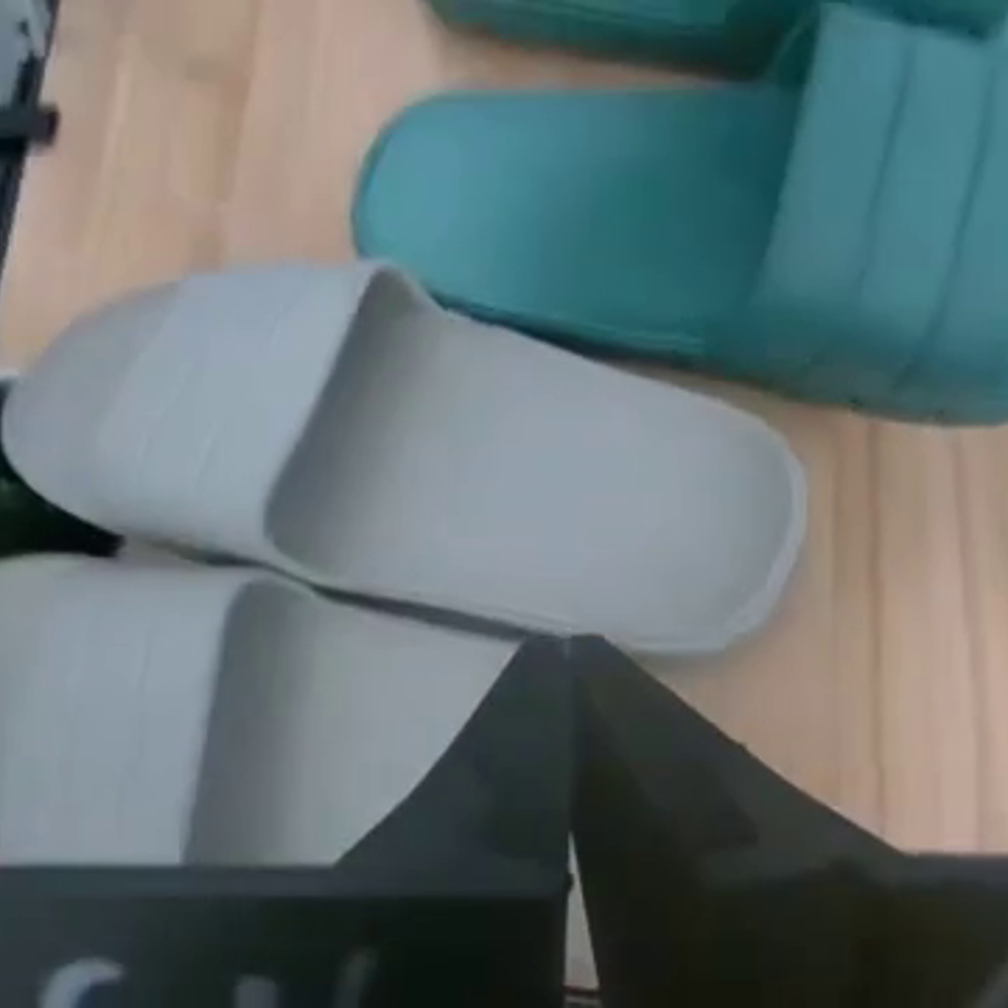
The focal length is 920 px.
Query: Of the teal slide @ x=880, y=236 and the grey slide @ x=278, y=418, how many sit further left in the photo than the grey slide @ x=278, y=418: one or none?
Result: None
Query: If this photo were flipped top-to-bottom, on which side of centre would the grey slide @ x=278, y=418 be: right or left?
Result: Left
